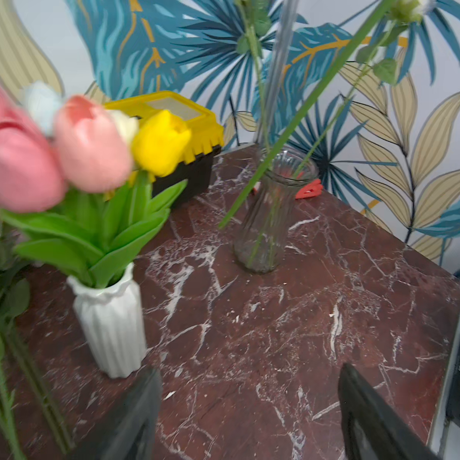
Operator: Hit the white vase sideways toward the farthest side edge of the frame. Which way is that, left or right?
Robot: right
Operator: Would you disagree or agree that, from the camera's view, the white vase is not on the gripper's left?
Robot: disagree
